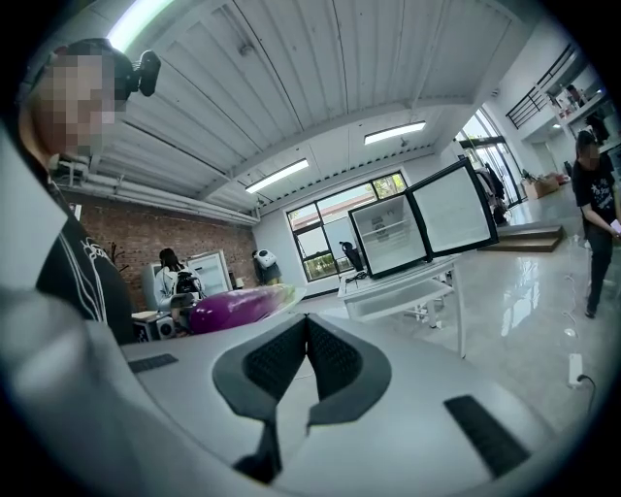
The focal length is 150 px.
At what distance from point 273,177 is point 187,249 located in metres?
1.983

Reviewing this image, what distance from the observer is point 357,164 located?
3381mm

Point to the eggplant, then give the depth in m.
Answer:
[233, 306], 0.141 m

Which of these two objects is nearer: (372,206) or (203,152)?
(372,206)

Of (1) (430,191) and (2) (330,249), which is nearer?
(1) (430,191)

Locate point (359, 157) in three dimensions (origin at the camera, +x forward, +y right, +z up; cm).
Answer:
(307.8, 117.8, 209.8)

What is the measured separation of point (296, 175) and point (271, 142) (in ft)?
3.977

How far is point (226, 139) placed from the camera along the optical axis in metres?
1.592

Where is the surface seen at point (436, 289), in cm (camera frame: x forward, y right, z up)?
(79.3, 86.0, -29.9)

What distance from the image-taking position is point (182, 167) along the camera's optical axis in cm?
167.0

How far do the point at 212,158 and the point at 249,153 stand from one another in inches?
23.75

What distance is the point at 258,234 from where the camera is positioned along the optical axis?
425.3 cm

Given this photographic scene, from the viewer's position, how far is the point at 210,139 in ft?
4.824

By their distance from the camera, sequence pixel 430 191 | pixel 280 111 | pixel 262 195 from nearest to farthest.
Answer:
pixel 430 191 → pixel 280 111 → pixel 262 195

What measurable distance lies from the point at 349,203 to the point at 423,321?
3300 millimetres

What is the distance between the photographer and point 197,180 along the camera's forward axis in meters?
2.095

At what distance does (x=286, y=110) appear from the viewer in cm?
147.3

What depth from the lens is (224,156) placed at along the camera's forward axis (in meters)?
1.887
